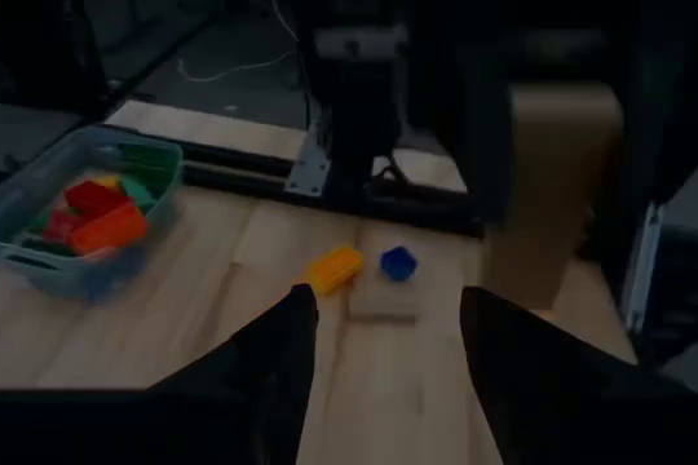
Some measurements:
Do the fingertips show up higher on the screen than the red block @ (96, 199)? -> No.
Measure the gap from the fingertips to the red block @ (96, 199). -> 43.8 cm in a straight line.
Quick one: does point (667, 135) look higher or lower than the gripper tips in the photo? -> In the photo, point (667, 135) appears higher than the gripper tips.
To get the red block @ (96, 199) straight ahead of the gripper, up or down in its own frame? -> The gripper should go down.
